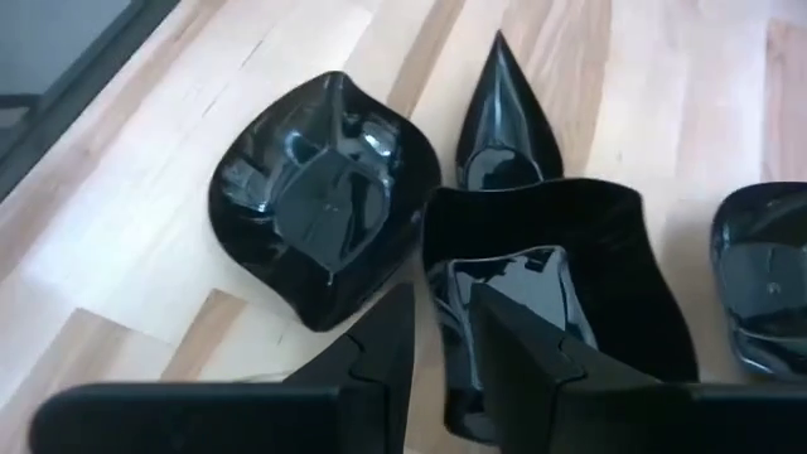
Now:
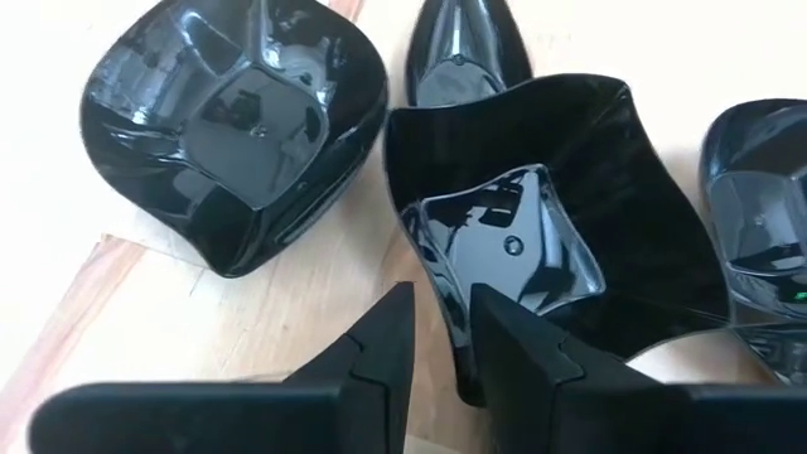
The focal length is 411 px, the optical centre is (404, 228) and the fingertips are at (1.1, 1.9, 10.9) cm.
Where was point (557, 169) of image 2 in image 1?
[572, 252]
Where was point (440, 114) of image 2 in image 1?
[478, 196]
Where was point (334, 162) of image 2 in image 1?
[399, 238]
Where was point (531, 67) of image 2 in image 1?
[560, 155]
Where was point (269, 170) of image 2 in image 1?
[340, 240]
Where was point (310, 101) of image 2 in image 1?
[375, 184]
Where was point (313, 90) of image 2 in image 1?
[381, 176]
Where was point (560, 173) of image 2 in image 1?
[574, 255]
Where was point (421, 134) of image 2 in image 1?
[459, 210]
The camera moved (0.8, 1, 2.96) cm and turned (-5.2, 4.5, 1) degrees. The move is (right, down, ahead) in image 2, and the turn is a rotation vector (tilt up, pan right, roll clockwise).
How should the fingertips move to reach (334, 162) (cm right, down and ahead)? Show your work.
In image 1: (399, 238)
Lens distortion: small
Corrected for the turn = (399, 238) rotated by (5.2, -4.5, -1) degrees = (366, 201)
Parallax in y = 201 - 162 = 39 px
Pixels from centre = 201 - 228 = -27 px
Depth = (focal length * move down - pixels from centre * move ahead) / parallax = (411 * 1 - (-27) * 2.96) / 39 = (411 - (-79.92)) / 39 = 490.92 / 39 = 12.6 cm
Right of the camera = (x - centre x) * depth / focal length = (334 - 404) * 12.6 / 411 = -2.1 cm
Down from the camera = (y - centre y) * depth / focal length = (162 - 228) * 12.6 / 411 = -2.0 cm
Offset = (right, down, depth) - fingertips = (-2.1, -2.0, 12.6) - (1.1, 1.9, 10.9) = (-3.2, -3.9, 1.7) cm
Is that point where the fingertips would close? no
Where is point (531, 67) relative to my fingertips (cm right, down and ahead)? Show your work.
In image 1: (560, 155)
Lens distortion: small
Corrected for the turn = (560, 155) rotated by (5.2, -4.5, -1) degrees = (525, 116)
Parallax in y = 116 - 67 = 49 px
Pixels from centre = 116 - 228 = -112 px
Depth = (focal length * move down - pixels from centre * move ahead) / parallax = (411 * 1 - (-112) * 2.96) / 49 = (411 - (-331.52)) / 49 = 742.52 / 49 = 15.2 cm
Right of the camera = (x - centre x) * depth / focal length = (531 - 404) * 15.2 / 411 = 4.7 cm
Down from the camera = (y - centre y) * depth / focal length = (67 - 228) * 15.2 / 411 = -6.0 cm
Offset = (right, down, depth) - fingertips = (4.7, -6.0, 15.2) - (1.1, 1.9, 10.9) = (3.6, -7.9, 4.3) cm
Is that point where the fingertips would close? no
